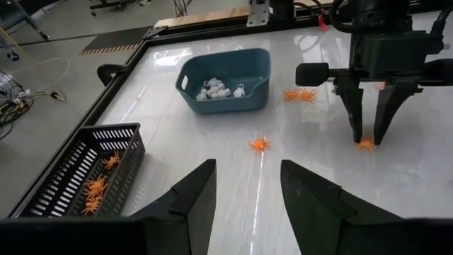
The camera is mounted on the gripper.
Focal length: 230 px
Prompt: Would a rule saying the gripper must be to the left of the spider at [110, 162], in the camera's view, be satisfied?
A: no
B: yes
Response: A

Prompt: In the camera image, which side of the spider, left or right, is the one nearer the gripper?
A: right
B: left
Response: A

